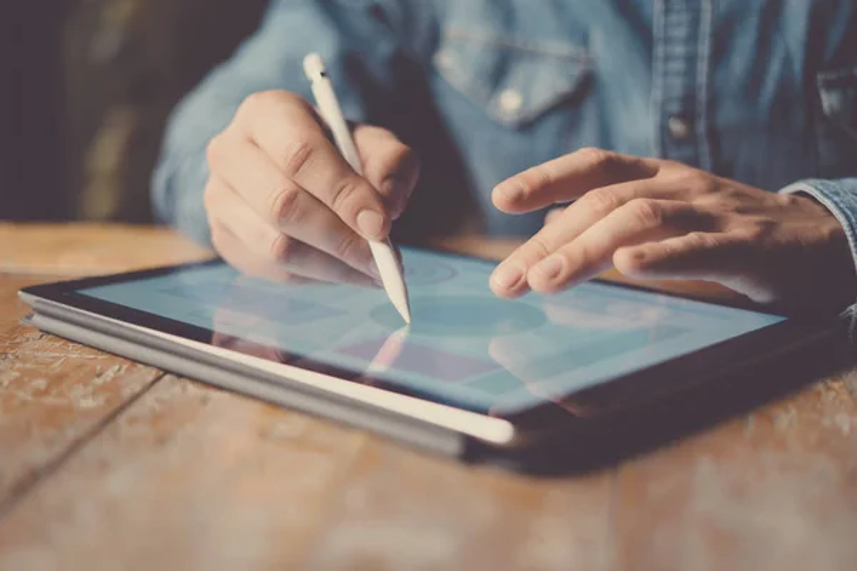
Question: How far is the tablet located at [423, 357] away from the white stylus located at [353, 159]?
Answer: roughly 15.1 centimeters

